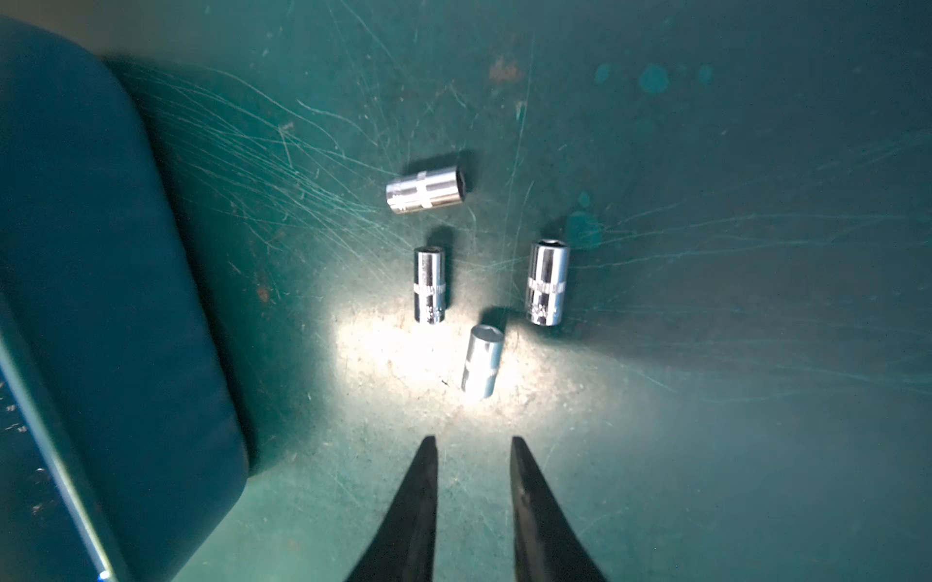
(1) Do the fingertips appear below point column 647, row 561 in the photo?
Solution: No.
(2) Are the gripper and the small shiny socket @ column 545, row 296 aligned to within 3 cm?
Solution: no
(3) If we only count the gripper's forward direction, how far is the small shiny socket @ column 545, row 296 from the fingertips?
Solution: 3.3 cm from the fingertips.
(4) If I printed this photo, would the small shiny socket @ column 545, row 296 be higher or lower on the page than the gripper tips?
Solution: In the photo, the small shiny socket @ column 545, row 296 appears higher than the gripper tips.
